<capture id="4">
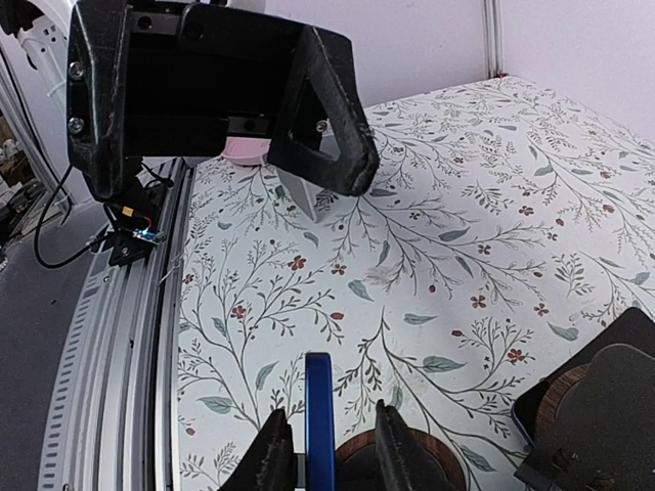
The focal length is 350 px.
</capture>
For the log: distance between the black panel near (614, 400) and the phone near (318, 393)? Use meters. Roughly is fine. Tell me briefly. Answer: My estimate is 0.15 m.
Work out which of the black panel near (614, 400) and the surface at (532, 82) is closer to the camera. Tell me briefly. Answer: The black panel near (614, 400) is closer.
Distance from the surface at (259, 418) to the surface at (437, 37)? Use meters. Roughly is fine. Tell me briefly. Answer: roughly 0.75 m
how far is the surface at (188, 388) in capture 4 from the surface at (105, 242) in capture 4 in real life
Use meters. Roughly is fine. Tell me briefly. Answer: 0.35 m
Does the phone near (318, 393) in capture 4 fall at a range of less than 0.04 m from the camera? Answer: Nope
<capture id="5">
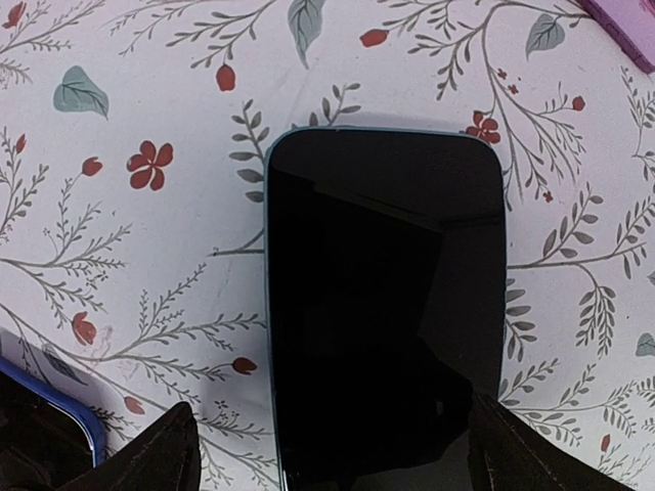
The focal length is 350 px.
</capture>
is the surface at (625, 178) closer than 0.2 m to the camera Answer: Yep
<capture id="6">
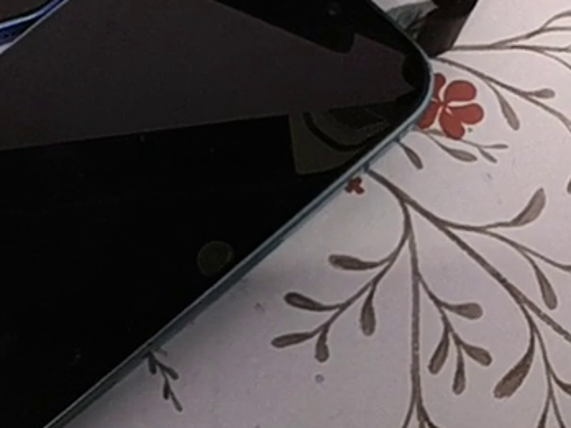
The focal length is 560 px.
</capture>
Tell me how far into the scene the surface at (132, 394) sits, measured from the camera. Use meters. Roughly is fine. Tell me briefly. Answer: Close to 0.10 m.
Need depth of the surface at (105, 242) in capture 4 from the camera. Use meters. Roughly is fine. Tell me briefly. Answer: The camera is 0.48 m from the surface at (105, 242) in capture 4.
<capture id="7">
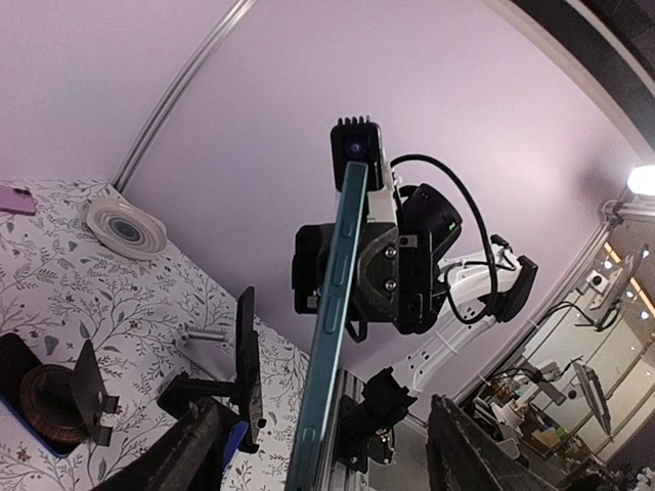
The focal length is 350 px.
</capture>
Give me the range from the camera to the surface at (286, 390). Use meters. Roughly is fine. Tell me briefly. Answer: 0.59 m, roughly.
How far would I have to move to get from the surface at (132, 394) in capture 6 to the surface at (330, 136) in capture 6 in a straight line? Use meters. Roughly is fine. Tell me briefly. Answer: It's about 0.06 m.
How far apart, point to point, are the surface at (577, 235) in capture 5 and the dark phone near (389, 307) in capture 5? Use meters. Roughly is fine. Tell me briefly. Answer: Roughly 0.08 m.
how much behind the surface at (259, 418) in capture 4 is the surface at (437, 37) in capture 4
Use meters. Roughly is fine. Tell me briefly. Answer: It's 0.40 m deeper.
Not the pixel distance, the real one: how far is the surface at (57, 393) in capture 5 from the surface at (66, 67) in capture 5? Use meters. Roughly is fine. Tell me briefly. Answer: I'd say 0.12 m.
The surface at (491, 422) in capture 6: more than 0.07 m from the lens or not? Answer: Yep
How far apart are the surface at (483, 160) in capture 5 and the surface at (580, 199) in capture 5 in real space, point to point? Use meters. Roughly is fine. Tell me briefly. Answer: Around 0.05 m.
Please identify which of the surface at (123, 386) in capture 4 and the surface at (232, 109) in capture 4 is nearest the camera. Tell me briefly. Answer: The surface at (232, 109) in capture 4, it seems.
